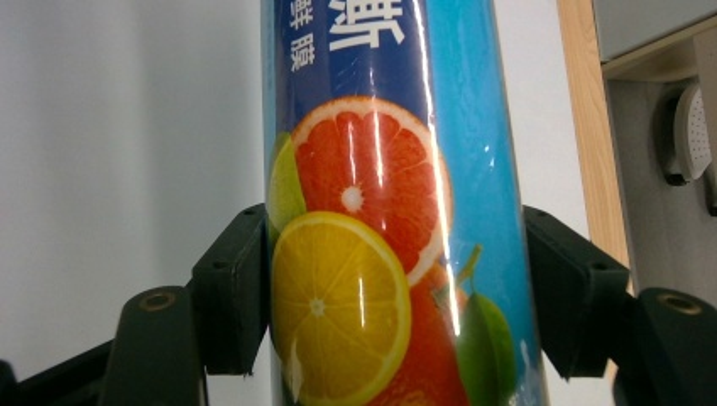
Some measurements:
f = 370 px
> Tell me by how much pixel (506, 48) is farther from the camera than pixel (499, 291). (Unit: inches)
Approx. 11.2 in
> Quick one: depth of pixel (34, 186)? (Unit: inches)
Approx. 7.7 in
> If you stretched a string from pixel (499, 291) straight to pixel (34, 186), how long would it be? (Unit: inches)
Approx. 9.4 in
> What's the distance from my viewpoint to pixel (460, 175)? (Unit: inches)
Approx. 2.8 in
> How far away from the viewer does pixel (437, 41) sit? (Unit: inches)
Approx. 2.9 in
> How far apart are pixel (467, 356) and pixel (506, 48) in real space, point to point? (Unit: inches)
Approx. 14.2 in
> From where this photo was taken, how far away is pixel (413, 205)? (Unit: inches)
Approx. 2.7 in
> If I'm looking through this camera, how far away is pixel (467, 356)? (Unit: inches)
Approx. 2.6 in
